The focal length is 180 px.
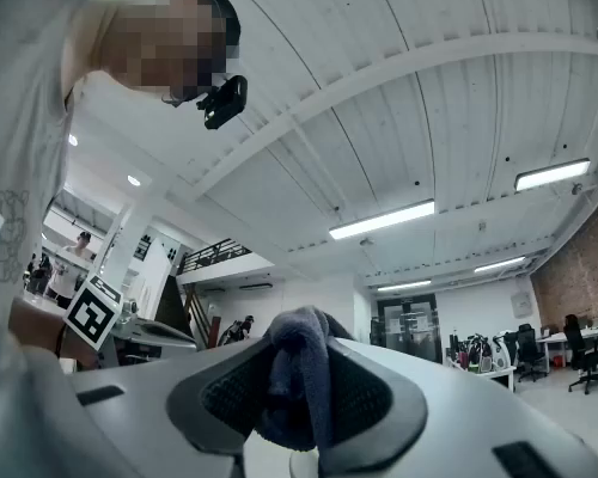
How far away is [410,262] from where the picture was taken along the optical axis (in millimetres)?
3498

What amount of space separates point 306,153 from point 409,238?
224.2 centimetres

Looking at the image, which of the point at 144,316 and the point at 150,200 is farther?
the point at 144,316

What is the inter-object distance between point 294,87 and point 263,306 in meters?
4.809

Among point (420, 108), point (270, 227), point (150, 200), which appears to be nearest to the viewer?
point (420, 108)

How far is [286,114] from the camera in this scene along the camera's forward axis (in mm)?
1282

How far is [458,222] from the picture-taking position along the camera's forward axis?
2.024 metres

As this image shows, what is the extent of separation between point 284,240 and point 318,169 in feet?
5.164

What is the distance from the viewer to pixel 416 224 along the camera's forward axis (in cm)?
235.4

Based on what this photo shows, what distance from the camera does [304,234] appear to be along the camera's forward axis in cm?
294.2

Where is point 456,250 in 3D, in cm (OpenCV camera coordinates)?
(312.6, 17.7, 292.8)

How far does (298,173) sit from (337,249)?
1.468 m

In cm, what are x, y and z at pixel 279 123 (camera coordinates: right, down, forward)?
(-15.8, -93.0, 133.4)

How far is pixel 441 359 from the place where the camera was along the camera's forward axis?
352.5 cm

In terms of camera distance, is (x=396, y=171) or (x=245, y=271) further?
(x=245, y=271)

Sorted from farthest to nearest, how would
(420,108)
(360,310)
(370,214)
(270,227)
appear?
(360,310)
(270,227)
(370,214)
(420,108)

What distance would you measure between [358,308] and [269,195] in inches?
116.98

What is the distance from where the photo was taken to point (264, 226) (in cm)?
284.4

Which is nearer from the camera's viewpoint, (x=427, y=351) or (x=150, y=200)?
(x=150, y=200)

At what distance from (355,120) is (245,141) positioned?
0.984 metres

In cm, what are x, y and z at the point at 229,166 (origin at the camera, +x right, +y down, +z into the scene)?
(-70.0, -73.4, 170.9)

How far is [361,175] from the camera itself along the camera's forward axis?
1.857 meters

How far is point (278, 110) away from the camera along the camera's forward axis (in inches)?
54.63
